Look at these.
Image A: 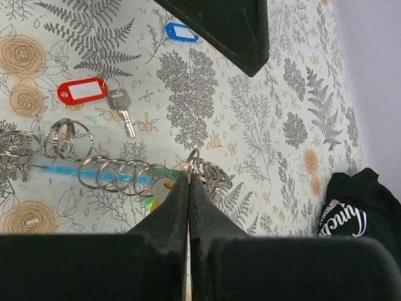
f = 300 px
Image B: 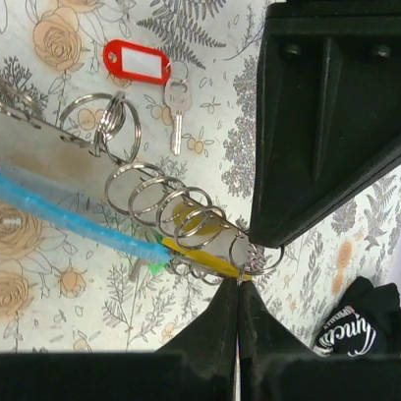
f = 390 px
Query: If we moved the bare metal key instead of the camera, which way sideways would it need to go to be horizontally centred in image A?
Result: Right
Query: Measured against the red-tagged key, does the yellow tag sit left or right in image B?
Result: Right
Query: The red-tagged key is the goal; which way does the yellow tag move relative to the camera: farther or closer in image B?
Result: Farther
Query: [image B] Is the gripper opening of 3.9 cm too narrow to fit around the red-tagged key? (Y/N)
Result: N
